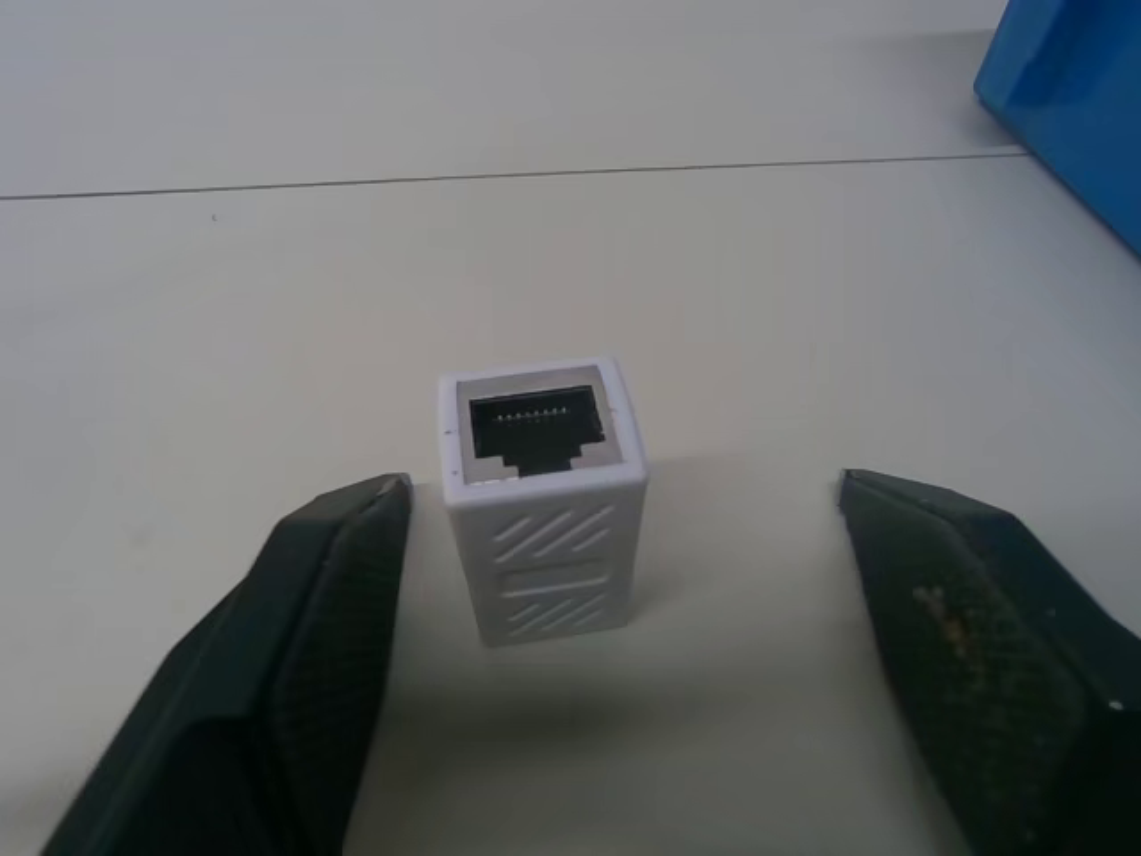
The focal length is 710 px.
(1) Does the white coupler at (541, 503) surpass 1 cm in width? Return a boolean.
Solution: true
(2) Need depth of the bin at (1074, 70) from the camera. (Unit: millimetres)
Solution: 155
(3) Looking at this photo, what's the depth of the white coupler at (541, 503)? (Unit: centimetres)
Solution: 7.7
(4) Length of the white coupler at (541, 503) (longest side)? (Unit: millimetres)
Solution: 37
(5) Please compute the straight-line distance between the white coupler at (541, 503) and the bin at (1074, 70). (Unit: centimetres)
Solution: 16.5
